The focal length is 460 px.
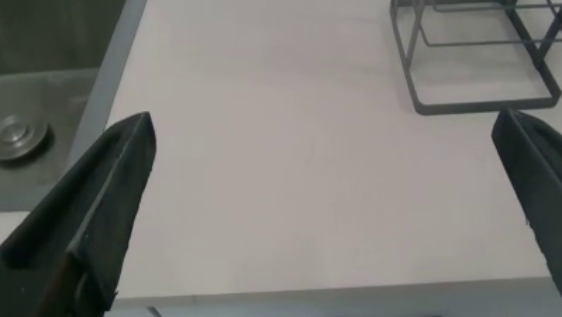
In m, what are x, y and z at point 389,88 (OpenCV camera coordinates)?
(0.094, -0.061, 0.396)

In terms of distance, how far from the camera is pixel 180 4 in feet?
1.636

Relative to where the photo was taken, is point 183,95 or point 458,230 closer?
point 458,230

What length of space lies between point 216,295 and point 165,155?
12.6 cm

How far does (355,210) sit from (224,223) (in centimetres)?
9.2

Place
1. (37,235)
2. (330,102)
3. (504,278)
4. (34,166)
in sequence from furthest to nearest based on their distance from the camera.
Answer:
(34,166)
(330,102)
(504,278)
(37,235)

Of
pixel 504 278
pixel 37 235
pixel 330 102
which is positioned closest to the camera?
pixel 37 235

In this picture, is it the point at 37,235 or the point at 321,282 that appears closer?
the point at 37,235

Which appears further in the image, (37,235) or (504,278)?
(504,278)

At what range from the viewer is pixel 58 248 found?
0.083m

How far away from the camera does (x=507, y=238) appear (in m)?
0.302

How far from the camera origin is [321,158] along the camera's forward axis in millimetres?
353

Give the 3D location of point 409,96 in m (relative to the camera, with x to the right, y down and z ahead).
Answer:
(0.109, -0.053, 0.389)

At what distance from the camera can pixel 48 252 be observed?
82 millimetres

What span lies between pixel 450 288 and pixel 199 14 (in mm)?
362

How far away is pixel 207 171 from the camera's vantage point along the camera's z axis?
0.353m

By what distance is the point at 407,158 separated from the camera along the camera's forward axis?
34.8cm

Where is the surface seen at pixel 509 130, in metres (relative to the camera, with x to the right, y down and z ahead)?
(0.060, -0.007, 0.119)

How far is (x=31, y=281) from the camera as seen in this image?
0.076 m

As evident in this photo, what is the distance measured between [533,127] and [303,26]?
37.3cm

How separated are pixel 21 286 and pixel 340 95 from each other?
34.1 cm

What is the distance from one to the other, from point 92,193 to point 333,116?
11.80 inches

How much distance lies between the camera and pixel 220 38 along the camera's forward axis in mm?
456
